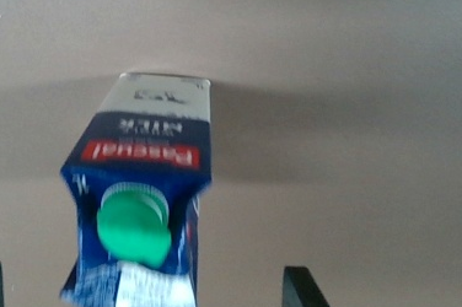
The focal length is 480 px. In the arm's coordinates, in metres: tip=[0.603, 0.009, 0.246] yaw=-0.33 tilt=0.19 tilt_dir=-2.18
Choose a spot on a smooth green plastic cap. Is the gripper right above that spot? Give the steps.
Smooth green plastic cap: at (137, 221)
Spot straight below the gripper: (155, 225)
Gap right in the picture ≈ -0.009 m
Gap up in the picture ≈ 0.001 m
Picture right, in the arm's axes = (cos(yaw), sin(yaw)) = (cos(-0.33), sin(-0.33)) = (0.946, -0.324)
Picture up, in the arm's axes = (-sin(yaw), cos(yaw)) = (0.324, 0.946)
Move = gap right * picture right + gap up * picture up = -0.009 * (0.946, -0.324) + 0.001 * (0.324, 0.946) = (-0.008, 0.004) m
Target = tip + move = (0.603, 0.009) + (-0.008, 0.004) = (0.595, 0.013) m
Distance to move = sqrt((-0.008)^2 + 0.004^2) = 0.009 m
Lined up (within 0.02 m)? 0.009 < 0.02, so yes
